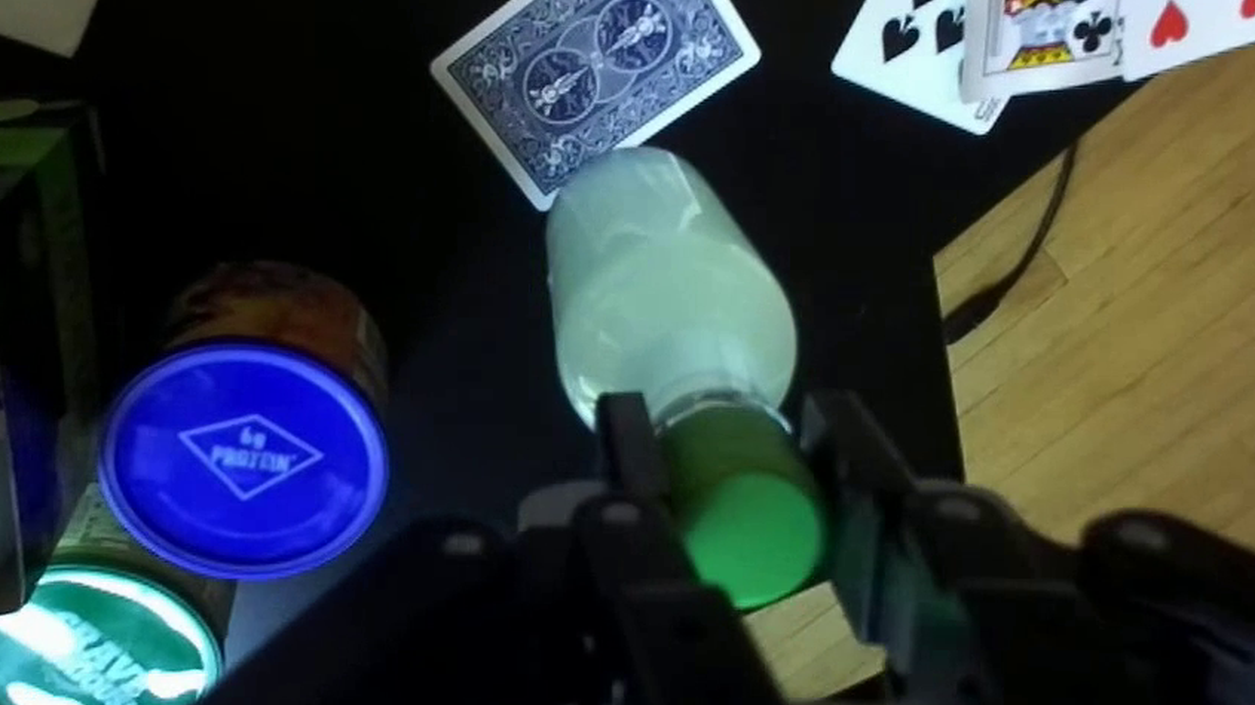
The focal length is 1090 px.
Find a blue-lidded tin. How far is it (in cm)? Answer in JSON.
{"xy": [241, 446], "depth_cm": 33.2}
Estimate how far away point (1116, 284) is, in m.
1.309
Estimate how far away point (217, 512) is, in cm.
34.2
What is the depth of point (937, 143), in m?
0.368
